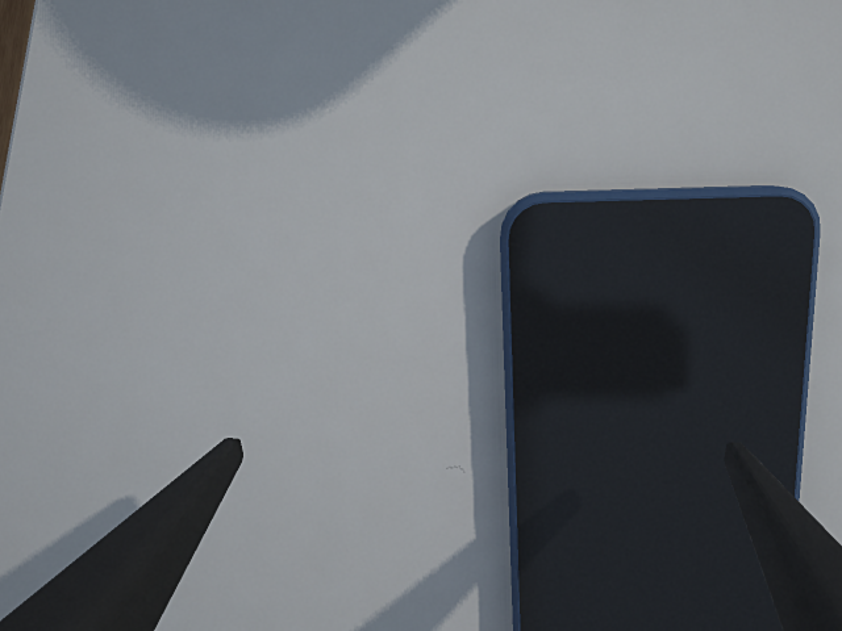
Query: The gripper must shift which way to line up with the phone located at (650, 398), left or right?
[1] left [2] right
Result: [2] right
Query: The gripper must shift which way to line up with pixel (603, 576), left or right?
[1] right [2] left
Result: [1] right
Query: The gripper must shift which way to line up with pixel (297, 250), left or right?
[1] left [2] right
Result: [1] left
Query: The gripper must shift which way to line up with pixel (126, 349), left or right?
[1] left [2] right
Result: [1] left
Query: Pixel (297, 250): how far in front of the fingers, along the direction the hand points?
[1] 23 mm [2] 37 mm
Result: [2] 37 mm
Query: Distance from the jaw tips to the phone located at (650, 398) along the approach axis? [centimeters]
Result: 2.3 cm
